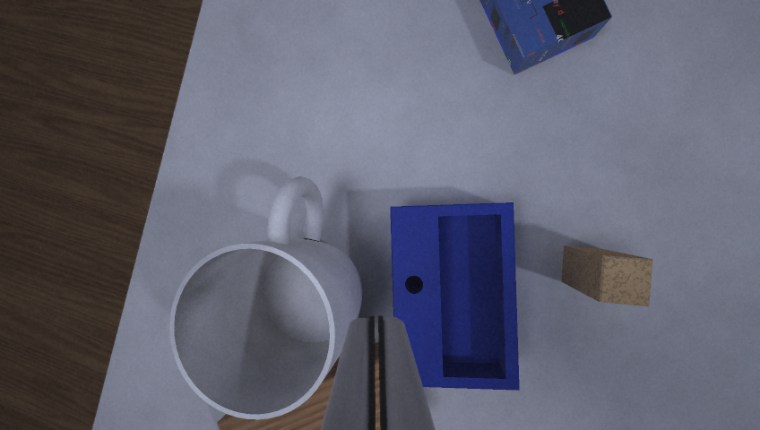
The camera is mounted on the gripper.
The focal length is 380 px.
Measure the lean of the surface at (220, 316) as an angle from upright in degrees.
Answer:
2°
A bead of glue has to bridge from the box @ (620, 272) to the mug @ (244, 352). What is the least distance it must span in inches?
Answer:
5 in
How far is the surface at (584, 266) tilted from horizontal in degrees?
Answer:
90°
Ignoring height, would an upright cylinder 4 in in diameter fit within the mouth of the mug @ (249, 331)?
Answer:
no
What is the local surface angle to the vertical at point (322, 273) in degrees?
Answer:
0°
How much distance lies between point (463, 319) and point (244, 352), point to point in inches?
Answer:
5 in
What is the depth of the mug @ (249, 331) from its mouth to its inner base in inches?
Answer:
3 in
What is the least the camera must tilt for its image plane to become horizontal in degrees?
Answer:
8°
